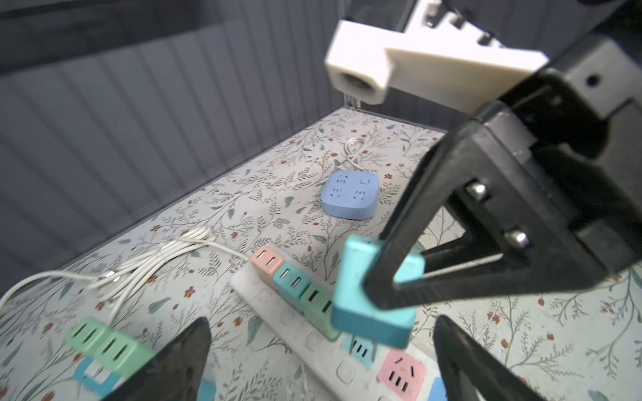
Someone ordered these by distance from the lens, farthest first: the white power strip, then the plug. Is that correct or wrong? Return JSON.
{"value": "correct"}
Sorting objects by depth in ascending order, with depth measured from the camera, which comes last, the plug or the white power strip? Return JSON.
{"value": "the white power strip"}
